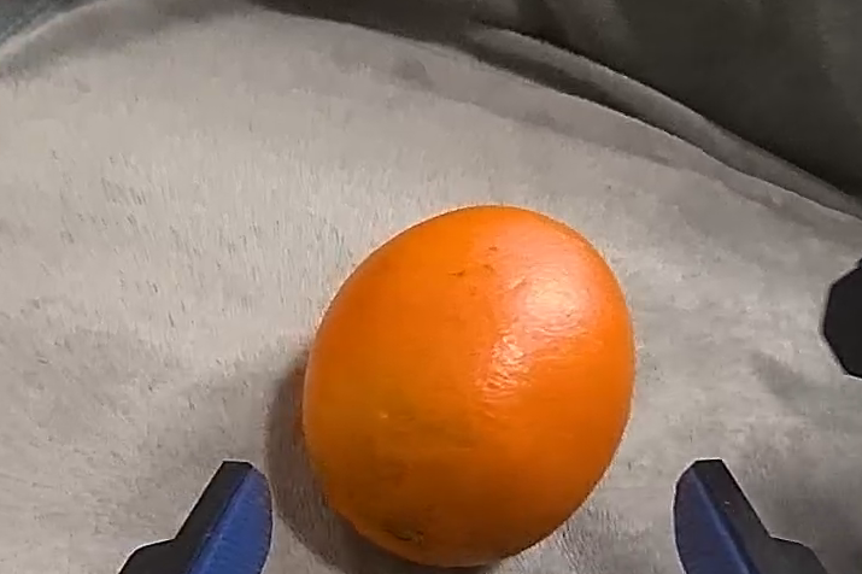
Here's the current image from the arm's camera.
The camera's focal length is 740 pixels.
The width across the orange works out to 6 cm.
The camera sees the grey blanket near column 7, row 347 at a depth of 14 cm.
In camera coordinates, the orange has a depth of 12 cm.
